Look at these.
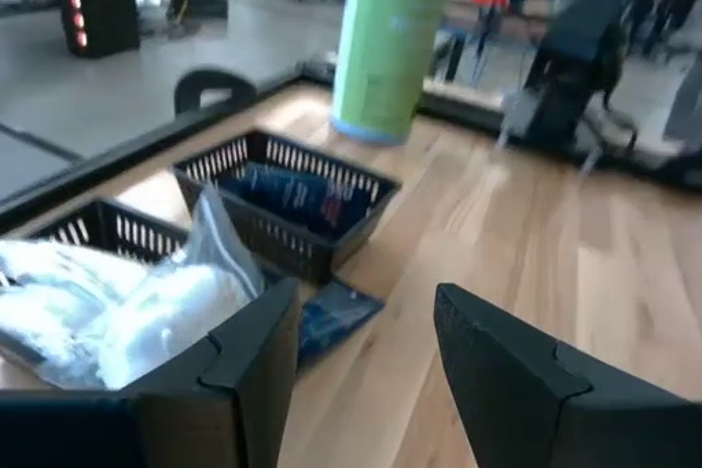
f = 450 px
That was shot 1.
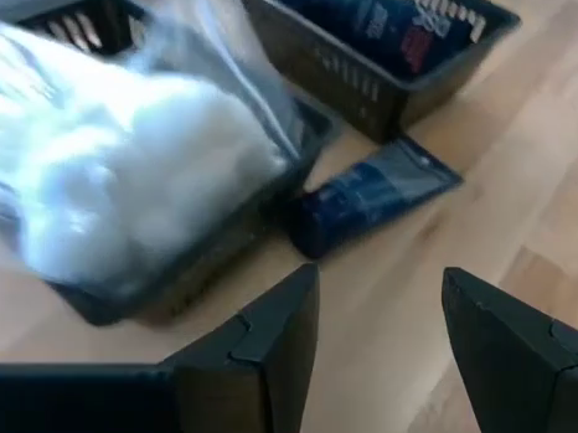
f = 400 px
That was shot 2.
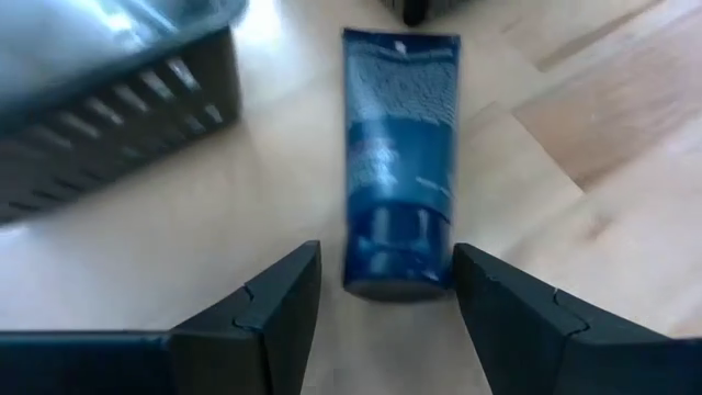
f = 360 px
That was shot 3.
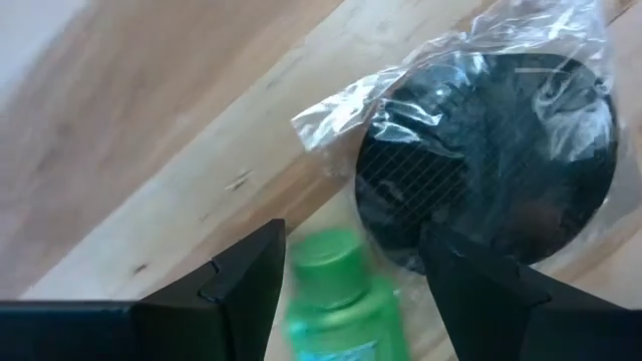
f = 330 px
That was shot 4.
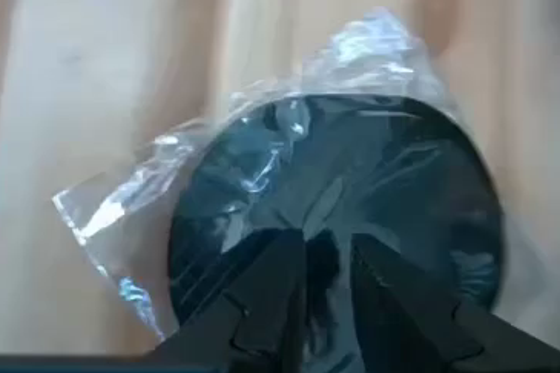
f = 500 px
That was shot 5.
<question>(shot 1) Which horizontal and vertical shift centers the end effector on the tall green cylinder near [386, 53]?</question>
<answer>Move 5.2 cm right and 7.4 cm up.</answer>
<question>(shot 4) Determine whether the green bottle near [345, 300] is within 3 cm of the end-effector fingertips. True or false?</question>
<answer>true</answer>
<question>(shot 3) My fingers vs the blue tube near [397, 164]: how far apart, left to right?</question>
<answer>Approximately 0.2 cm right.</answer>
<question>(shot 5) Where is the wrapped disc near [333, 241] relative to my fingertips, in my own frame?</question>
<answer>Approximately 0.2 cm right, 0.1 cm up and 0.9 cm forward.</answer>
